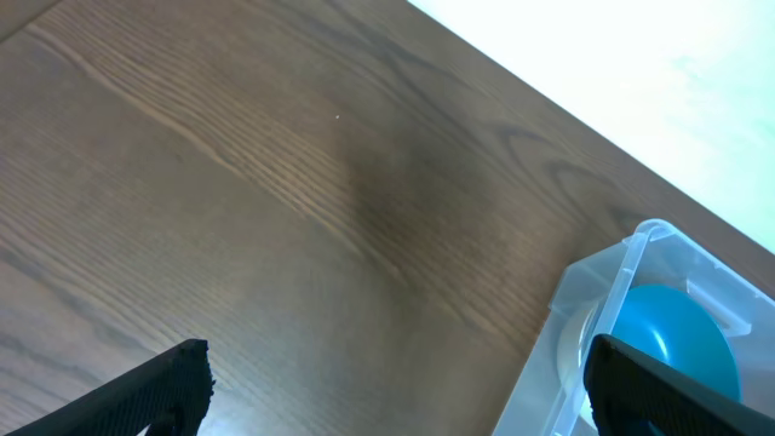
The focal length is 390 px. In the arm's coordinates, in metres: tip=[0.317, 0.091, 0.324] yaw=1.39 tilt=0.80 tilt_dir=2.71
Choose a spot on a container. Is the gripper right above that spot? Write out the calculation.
Container: at (658, 258)
Where the gripper would land: (306, 346)
Offset right in the image ~ 0.350 m
Offset up in the image ~ 0.091 m
Image right, in the arm's axes = (cos(yaw), sin(yaw)) = (cos(1.39), sin(1.39)) = (0.180, 0.984)
Image up, in the arm's axes = (-sin(yaw), cos(yaw)) = (-0.984, 0.180)
Move = offset right * image right + offset up * image up = 0.350 * (0.180, 0.984) + 0.091 * (-0.984, 0.180) = (-0.027, 0.361) m
Goal = tip + move = (0.317, 0.091) + (-0.027, 0.361) = (0.290, 0.452) m
Length of the move = sqrt((-0.027)**2 + 0.361**2) = 0.362 m
Lined up (within 0.02 m)? 0.362 >= 0.02, so no
